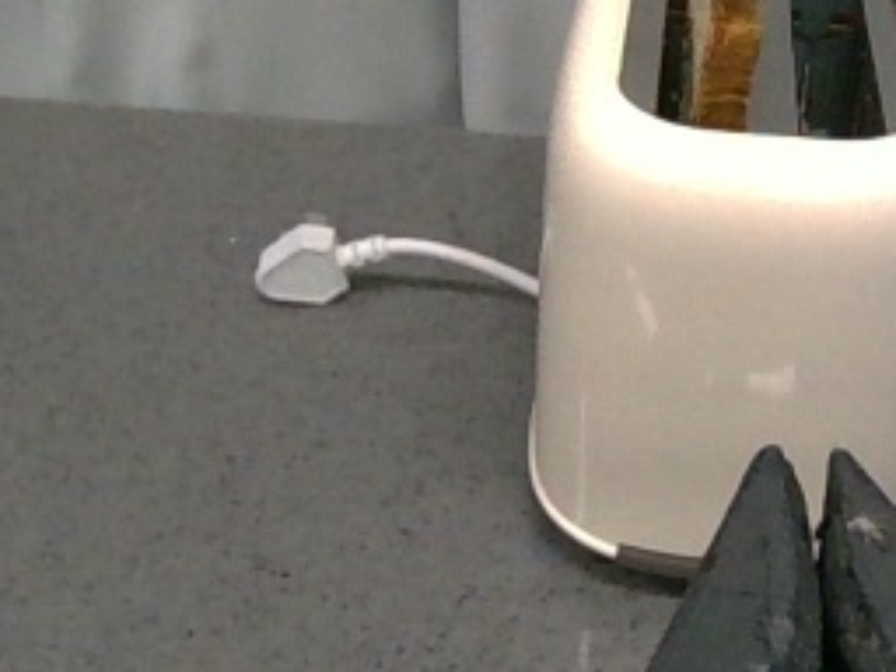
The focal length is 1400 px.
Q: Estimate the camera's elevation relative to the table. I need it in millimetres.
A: 353
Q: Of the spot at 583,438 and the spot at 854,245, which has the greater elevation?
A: spot at 854,245
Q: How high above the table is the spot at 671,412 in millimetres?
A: 80
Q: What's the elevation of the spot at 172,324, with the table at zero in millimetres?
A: 0
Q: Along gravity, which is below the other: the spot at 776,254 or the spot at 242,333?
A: spot at 242,333
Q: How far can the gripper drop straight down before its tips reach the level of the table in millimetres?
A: 282
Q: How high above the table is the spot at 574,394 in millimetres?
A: 74
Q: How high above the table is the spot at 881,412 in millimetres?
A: 81
